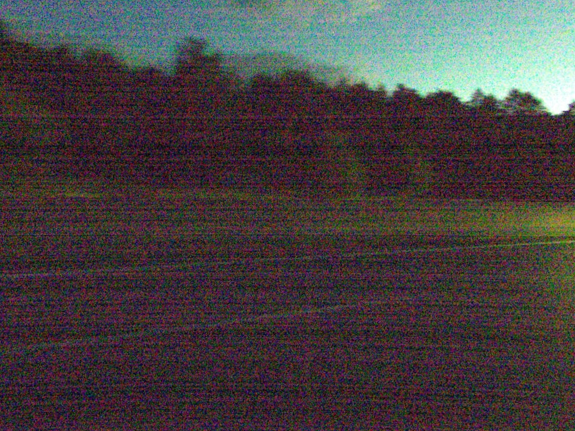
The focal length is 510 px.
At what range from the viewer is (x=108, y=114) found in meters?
53.6

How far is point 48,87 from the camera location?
49659 mm

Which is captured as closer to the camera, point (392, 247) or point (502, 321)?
point (502, 321)

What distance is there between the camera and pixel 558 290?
8.33m

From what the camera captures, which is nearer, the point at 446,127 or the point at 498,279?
the point at 498,279

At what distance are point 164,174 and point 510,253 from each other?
63169 millimetres

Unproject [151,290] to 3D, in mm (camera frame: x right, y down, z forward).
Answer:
(-1897, 1001, 6991)

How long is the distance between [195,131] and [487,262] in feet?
173

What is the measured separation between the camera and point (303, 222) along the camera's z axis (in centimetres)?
1258

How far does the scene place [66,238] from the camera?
30.2 feet

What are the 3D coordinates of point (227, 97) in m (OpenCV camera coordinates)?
(-6.85, -13.02, 57.53)

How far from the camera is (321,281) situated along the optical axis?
27.0 ft

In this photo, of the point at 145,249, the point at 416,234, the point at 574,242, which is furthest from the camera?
the point at 574,242

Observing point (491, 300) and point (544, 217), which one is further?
point (544, 217)

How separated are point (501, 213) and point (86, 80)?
49976 mm

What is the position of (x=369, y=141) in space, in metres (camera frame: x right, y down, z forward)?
(11.71, -10.26, 74.91)

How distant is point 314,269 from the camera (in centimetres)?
929

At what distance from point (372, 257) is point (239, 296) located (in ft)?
16.8

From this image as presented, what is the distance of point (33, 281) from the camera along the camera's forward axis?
7.34m

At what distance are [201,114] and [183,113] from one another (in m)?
3.61

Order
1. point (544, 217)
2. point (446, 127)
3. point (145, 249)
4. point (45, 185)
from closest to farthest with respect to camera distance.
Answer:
1. point (145, 249)
2. point (544, 217)
3. point (45, 185)
4. point (446, 127)

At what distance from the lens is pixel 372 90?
79.5 meters

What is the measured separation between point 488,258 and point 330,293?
19.0 feet
